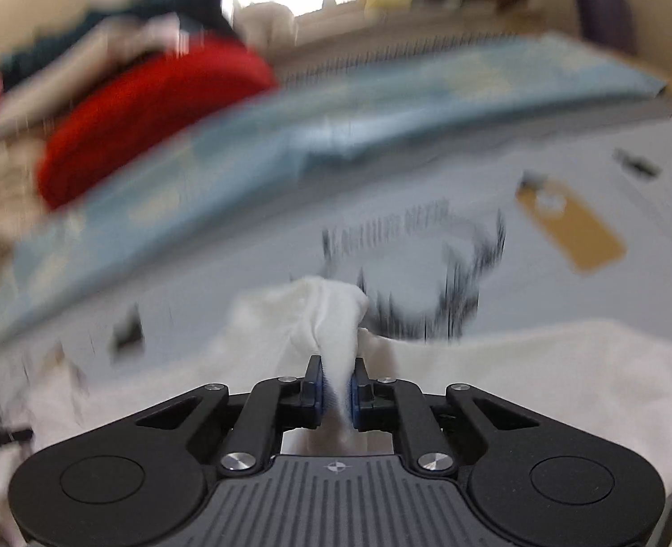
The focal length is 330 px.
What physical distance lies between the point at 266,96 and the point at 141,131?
246 mm

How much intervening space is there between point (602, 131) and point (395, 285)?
0.384m

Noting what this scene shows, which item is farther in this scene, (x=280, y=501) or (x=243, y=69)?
(x=243, y=69)

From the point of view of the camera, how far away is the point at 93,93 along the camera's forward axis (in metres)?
0.522

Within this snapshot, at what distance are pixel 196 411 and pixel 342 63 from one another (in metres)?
1.118

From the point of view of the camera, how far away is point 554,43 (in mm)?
527

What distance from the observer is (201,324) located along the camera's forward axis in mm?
291

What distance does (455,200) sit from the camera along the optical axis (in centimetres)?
30.2

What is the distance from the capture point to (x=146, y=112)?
0.490 meters

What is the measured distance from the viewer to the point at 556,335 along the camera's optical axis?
0.178 m

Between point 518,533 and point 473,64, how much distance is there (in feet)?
2.348

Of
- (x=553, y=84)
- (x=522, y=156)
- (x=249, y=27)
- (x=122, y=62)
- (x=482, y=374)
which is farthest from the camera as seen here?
(x=249, y=27)

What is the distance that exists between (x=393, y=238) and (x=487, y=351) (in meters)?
0.136

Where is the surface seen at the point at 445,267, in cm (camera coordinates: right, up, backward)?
(8.4, 0.5, -24.9)

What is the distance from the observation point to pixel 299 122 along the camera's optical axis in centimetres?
51.6

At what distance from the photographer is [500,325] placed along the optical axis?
19.9 cm

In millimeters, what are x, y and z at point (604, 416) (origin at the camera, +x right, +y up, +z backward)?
(152, -79, -131)

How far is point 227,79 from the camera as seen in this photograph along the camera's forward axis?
0.510 meters

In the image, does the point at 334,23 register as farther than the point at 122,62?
Yes

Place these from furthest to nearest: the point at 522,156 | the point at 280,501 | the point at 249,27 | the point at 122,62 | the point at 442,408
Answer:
the point at 249,27 > the point at 122,62 > the point at 522,156 > the point at 442,408 > the point at 280,501

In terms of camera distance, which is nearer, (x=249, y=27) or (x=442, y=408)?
(x=442, y=408)

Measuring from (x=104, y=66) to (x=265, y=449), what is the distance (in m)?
0.808

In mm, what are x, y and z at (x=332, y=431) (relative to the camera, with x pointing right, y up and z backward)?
(-2, -63, -124)
